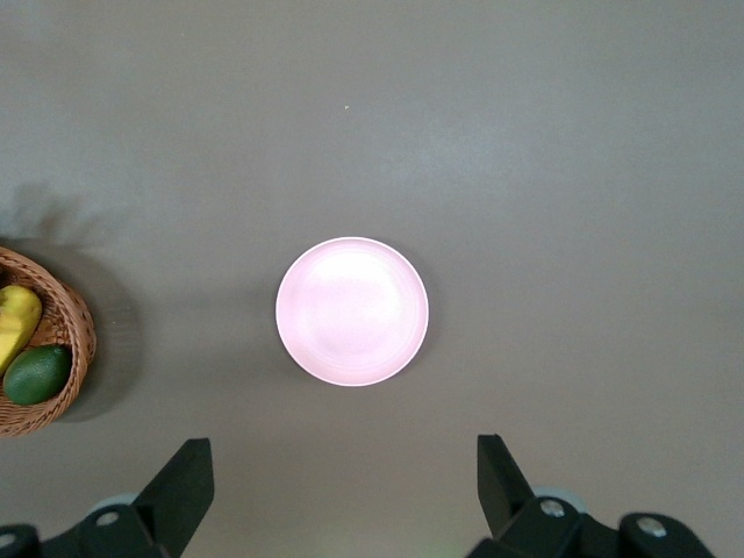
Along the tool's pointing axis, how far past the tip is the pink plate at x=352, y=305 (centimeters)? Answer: 42.8
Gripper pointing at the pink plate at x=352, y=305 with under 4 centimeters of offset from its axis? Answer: Yes.
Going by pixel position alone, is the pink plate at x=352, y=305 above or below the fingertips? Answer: Above.
